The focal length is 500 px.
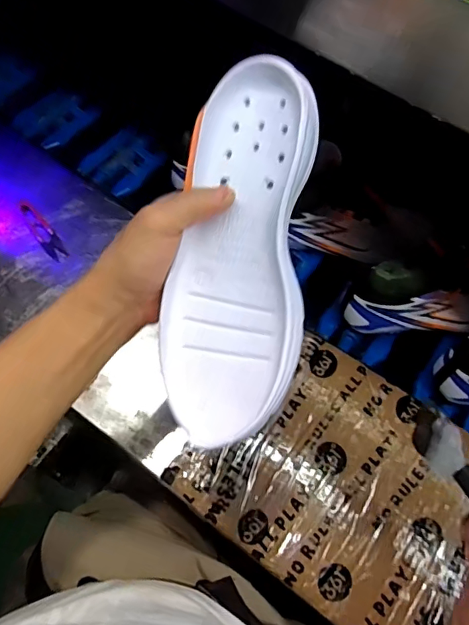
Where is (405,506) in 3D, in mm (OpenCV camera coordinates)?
(176, 199, 511)

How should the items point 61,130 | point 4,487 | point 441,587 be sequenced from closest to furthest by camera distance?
point 4,487, point 441,587, point 61,130

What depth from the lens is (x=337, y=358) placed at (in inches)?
22.52

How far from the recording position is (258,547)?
48.9 cm

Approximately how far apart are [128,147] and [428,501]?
2.008ft

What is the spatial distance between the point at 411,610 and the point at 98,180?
2.114 feet

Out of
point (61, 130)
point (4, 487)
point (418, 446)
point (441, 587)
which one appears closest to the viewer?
point (4, 487)

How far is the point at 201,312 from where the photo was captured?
35.7 cm

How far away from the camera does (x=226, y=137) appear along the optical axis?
0.367 m

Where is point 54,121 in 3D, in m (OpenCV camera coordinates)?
(-0.271, -0.288, 0.752)

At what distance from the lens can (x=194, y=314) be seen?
357mm

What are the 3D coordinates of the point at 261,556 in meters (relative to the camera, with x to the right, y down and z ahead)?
(0.027, 0.239, 0.488)

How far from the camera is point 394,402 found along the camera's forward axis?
0.553m

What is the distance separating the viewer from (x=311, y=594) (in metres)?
0.476

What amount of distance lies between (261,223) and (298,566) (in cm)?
34.0

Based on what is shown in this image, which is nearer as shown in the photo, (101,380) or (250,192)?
(250,192)

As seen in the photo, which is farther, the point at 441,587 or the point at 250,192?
the point at 441,587

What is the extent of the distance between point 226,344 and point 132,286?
0.253ft

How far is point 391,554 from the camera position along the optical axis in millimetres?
493

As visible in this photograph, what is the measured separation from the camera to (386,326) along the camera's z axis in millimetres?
603

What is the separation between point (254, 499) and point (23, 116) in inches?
25.19

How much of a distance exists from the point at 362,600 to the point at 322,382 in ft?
0.705
